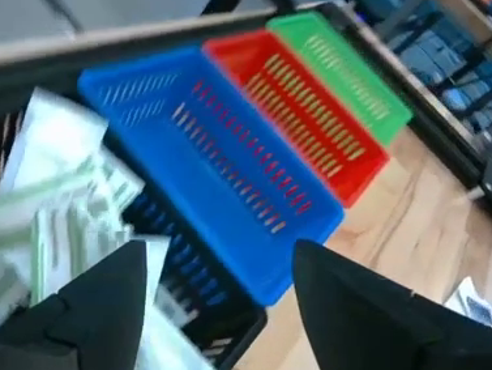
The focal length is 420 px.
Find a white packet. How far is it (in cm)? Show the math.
Position in the image: (64, 130)
Opposite edges: (16, 140), (79, 164)
Size in the image = √((79 − 16)² + (164 − 140)²) = 67 px
Physical size ≈ 3.1 cm
Distance from the camera = focal length × physical size / size in the image = 420 × 3.1 / 67 = 19.4 cm
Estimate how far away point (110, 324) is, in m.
0.072
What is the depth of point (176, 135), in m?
0.318
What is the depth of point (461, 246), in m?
0.457
